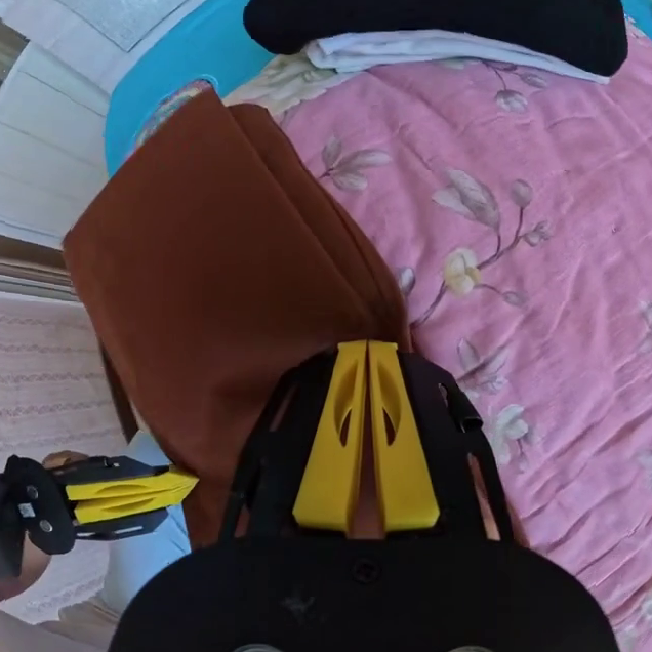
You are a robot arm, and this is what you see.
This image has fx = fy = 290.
Query: Depth to the point at (609,361), please.
A) 48 centimetres
B) 12 centimetres
C) 19 centimetres
D) 30 centimetres
Result: B
Query: What's the z-distance of the point at (462,234) from the camera?
A) 37 centimetres
B) 56 centimetres
C) 25 centimetres
D) 17 centimetres
Result: D
Query: Give me the depth of the point at (421,273).
A) 17 centimetres
B) 32 centimetres
C) 9 centimetres
D) 5 centimetres
Result: A
Query: the depth at the point at (610,239)?
A) 8 centimetres
B) 13 centimetres
Result: B
Query: Can you tell how far the point at (593,228) is from the camera?
A) 22 centimetres
B) 13 centimetres
Result: B
Query: Work out how far the point at (506,134) is from the camera's viewpoint.
A) 8 centimetres
B) 16 centimetres
Result: B
